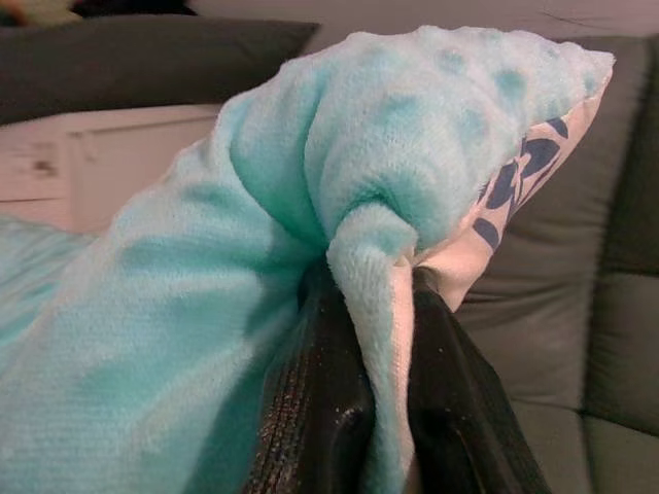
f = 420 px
Between the plush at column 371, row 257 and the point at column 295, row 72, the one that comes first in depth is the plush at column 371, row 257.
The range from the camera to the point at column 134, row 375 is 7.6 centimeters.
In terms of distance to the camera, between the point at column 77, row 170 and the point at column 487, row 430 the larger belongs to the point at column 77, row 170.
